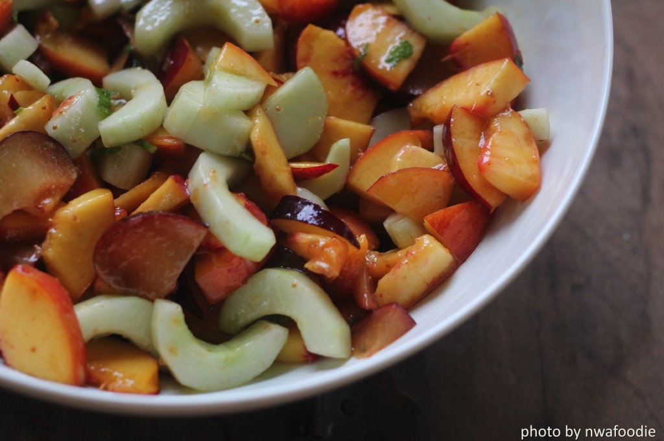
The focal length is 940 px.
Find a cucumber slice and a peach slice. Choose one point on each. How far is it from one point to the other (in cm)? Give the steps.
Cucumber slice: pixel (213, 357), depth: about 28.0 cm
Peach slice: pixel (470, 93), depth: about 32.5 cm
Gap across the image: about 11.9 cm
Depth gap = 32.5 - 28.0 = 4.5 cm
Total distance = sqrt(gap across the image^2 + depth gap^2) = sqrt(11.9^2 + 4.5^2) = 12.7 cm
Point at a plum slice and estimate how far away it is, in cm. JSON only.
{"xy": [147, 252], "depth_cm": 28.8}
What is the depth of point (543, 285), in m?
0.392
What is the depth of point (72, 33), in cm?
35.9
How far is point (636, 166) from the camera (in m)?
0.424
